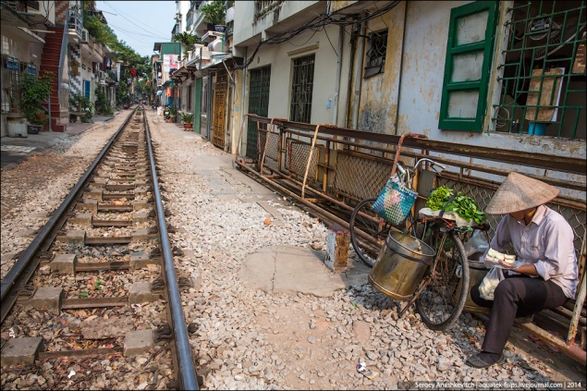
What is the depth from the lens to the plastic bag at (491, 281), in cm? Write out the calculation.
Edges: (498, 267), (483, 298)
Actual size across the line of sight ~ 27.1 cm
Apparent size = sqrt((498 - 483)**2 + (298 - 267)**2) = 34 px
Focal length ~ 430 px
Distance from the camera = focal length * actual size / apparent size = 430 * 27.1 / 34 = 342.7 cm
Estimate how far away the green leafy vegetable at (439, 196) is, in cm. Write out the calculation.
Edges: (446, 185), (432, 210)
Actual size across the line of sight ~ 24.0 cm
Apparent size = sqrt((446 - 432)**2 + (210 - 185)**2) = 29 px
Distance from the camera = focal length * actual size / apparent size = 430 * 24.0 / 29 = 355.9 cm
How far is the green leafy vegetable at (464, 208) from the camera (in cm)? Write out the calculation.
Edges: (445, 202), (486, 219)
Actual size across the line of sight ~ 35.2 cm
Apparent size = sqrt((486 - 445)**2 + (219 - 202)**2) = 44 px
Distance from the camera = focal length * actual size / apparent size = 430 * 35.2 / 44 = 344.0 cm
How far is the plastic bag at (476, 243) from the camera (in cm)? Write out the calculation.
Edges: (476, 229), (476, 253)
Actual size across the line of sight ~ 20.8 cm
Apparent size = 253 - 229 = 24 px
Distance from the camera = focal length * actual size / apparent size = 430 * 20.8 / 24 = 372.7 cm
